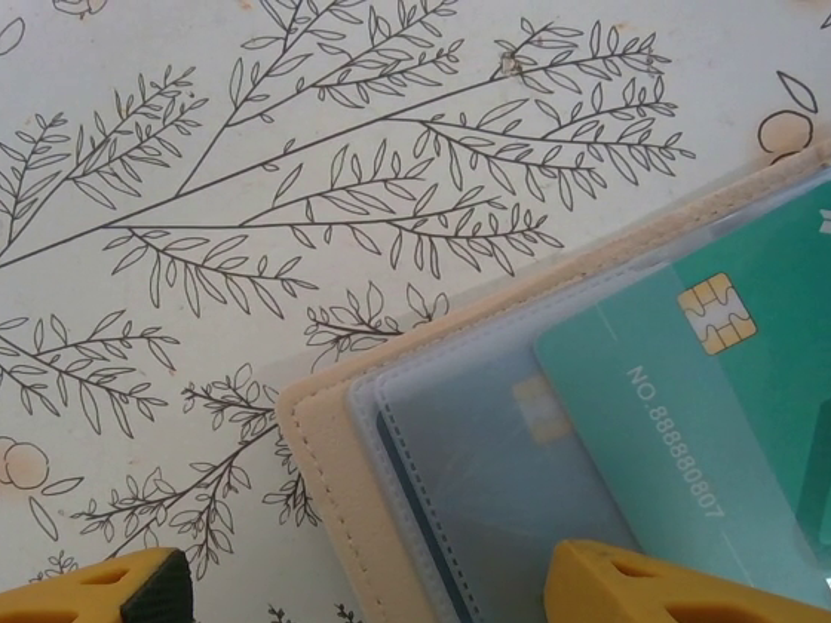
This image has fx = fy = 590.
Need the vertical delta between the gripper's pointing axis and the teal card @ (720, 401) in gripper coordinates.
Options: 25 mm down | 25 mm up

25 mm up

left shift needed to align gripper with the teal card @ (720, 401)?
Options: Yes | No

No

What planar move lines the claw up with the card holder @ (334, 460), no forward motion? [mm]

6 mm to the left and 8 mm up.

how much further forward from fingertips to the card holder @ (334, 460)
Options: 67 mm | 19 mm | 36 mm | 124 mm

19 mm

